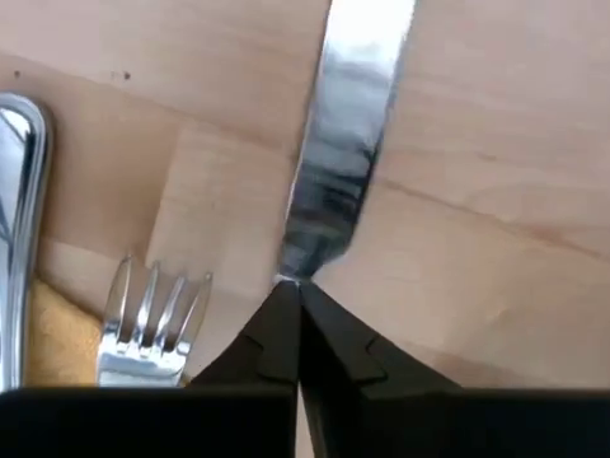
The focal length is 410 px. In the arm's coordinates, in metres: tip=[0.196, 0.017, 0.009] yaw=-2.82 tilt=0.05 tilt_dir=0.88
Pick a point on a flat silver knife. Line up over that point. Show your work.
Flat silver knife: at (345, 127)
Going straight down, the gripper lands at: (298, 263)
Gap right in the picture ≈ 0.011 m
Gap up in the picture ≈ 0.040 m
Picture right, in the arm's axes = (cos(yaw), sin(yaw)) = (cos(-2.82), sin(-2.82)) = (-0.949, -0.316)
Picture up, in the arm's axes = (-sin(yaw), cos(yaw)) = (0.316, -0.949)
Move = gap right × picture right + gap up × picture up = 0.011 × (-0.949, -0.316) + 0.040 × (0.316, -0.949) = (0.002, -0.041) m
New position = tip + move = (0.196, 0.017) + (0.002, -0.041) = (0.198, -0.024) m
Length of the move = √(0.002² + (-0.041)²) = 0.041 m
Lined up before moving (within 0.02 m)? 0.041 ≥ 0.02, so no
